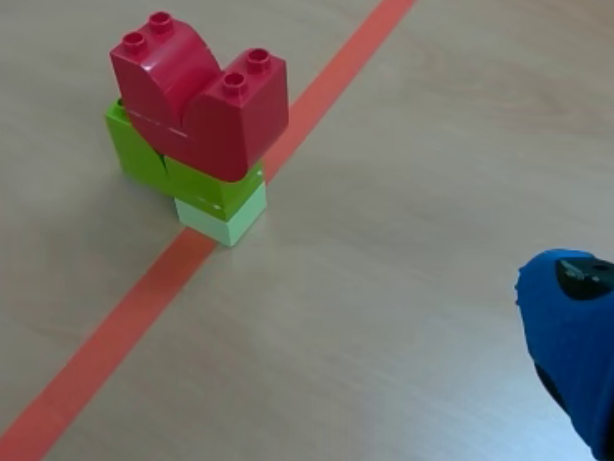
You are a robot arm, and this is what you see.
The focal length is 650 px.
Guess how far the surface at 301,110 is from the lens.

0.382 m.

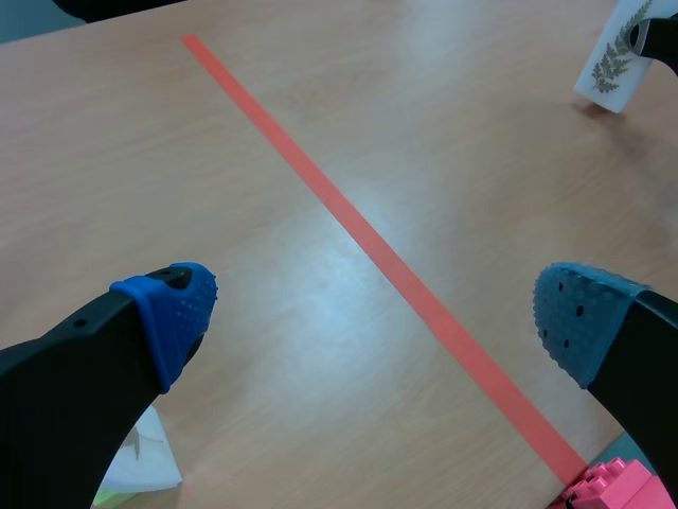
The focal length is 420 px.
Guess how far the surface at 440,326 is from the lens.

0.288 m.

